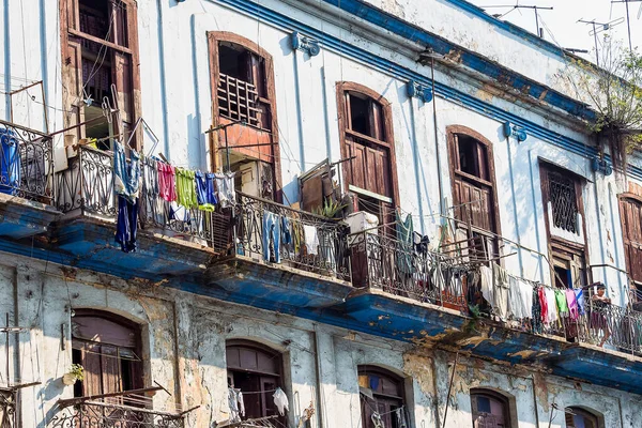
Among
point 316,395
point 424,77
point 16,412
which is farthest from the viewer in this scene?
point 424,77

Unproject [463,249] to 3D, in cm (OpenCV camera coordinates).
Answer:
(204, 51, 2366)

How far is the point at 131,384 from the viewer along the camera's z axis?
18.6 metres

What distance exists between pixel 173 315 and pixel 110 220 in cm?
194

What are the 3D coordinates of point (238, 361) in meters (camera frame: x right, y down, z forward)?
(-1.00, 1.78, 20.08)

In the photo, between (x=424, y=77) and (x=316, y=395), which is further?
(x=424, y=77)

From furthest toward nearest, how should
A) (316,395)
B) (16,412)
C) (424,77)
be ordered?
(424,77), (316,395), (16,412)

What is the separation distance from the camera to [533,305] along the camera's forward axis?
23484mm

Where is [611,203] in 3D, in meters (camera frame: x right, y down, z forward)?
(4.89, -0.17, 27.89)

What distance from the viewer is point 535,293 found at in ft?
77.2

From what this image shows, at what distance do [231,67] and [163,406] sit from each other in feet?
17.6

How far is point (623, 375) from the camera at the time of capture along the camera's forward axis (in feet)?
84.0

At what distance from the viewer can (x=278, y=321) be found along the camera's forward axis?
20.5 m

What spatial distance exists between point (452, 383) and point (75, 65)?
7.19 metres

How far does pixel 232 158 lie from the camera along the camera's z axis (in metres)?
21.1

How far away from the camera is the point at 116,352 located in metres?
18.5

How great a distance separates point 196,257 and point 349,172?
14.2ft

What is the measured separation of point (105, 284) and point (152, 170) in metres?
1.37

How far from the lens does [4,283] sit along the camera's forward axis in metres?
17.4

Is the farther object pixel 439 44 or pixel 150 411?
pixel 439 44

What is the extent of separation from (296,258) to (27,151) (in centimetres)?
402

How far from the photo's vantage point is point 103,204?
694 inches
